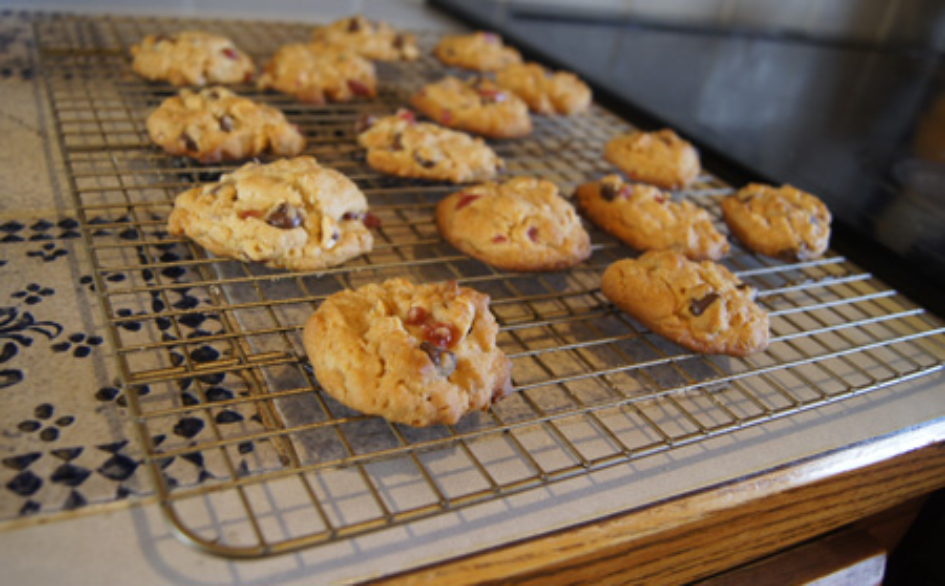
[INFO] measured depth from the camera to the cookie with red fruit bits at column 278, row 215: 383 millimetres
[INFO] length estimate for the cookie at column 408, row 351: 63 millimetres
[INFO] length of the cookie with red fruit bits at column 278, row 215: 71 millimetres
